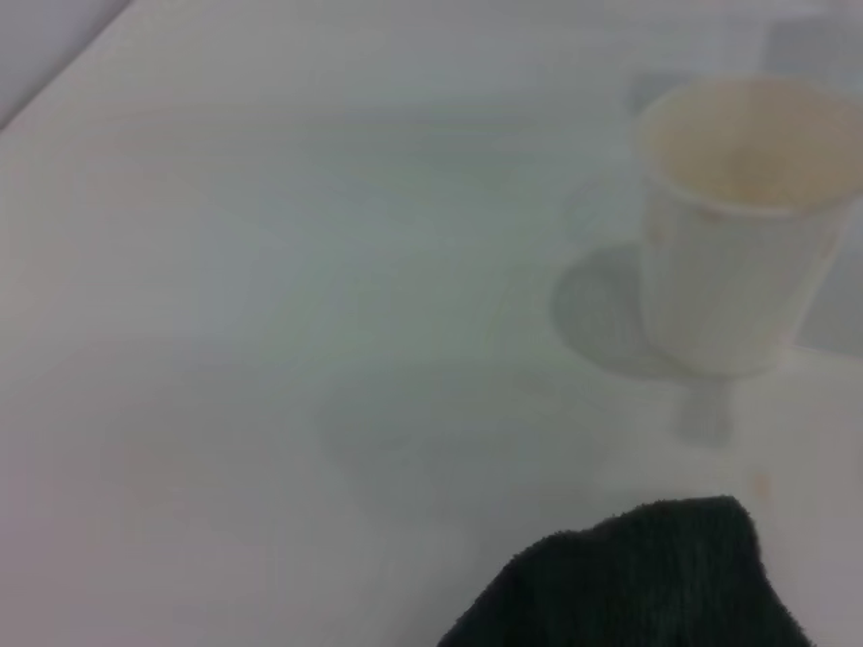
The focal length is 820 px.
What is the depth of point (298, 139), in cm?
41.9
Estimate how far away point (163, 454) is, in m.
0.285
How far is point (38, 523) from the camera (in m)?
0.270
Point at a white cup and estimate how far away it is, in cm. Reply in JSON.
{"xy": [735, 223], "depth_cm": 22.8}
